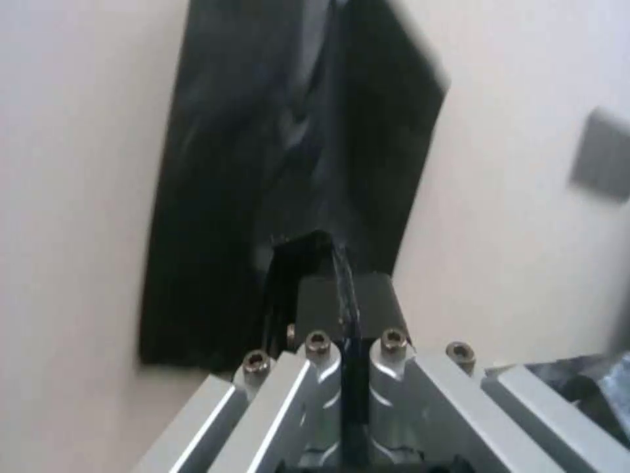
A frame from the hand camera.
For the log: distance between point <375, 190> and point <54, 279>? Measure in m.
Around 0.353 metres, point to point.

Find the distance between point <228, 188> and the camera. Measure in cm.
The depth is 30.1 centimetres.

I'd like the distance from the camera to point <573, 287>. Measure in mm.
Close to 596 millimetres.

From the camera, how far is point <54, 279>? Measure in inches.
Estimated at 13.1 inches.

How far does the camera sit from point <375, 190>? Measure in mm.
It's 370 millimetres away.

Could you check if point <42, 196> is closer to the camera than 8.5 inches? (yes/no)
no

